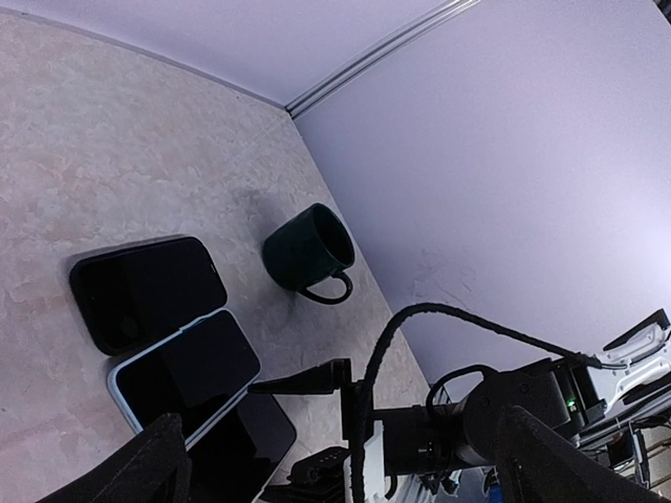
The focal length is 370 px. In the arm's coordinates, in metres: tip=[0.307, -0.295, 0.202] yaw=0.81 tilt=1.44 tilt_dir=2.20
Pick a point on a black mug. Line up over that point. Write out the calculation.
Black mug: at (310, 248)
Spot straight below the gripper: (93, 480)
Gap right in the image ≈ 0.113 m
Gap up in the image ≈ 0.289 m
Image right, in the arm's axes = (cos(yaw), sin(yaw)) = (cos(0.81), sin(0.81)) = (0.689, 0.724)
Image up, in the arm's axes = (-sin(yaw), cos(yaw)) = (-0.724, 0.689)
Move = gap right × image right + gap up × image up = 0.113 × (0.689, 0.724) + 0.289 × (-0.724, 0.689) = (-0.131, 0.281) m
Target = tip + move = (0.307, -0.295) + (-0.131, 0.281) = (0.176, -0.014) m
Distance to move = √((-0.131)² + 0.281²) = 0.310 m
Lined up already (within 0.02 m)? 0.310 ≥ 0.02, so no
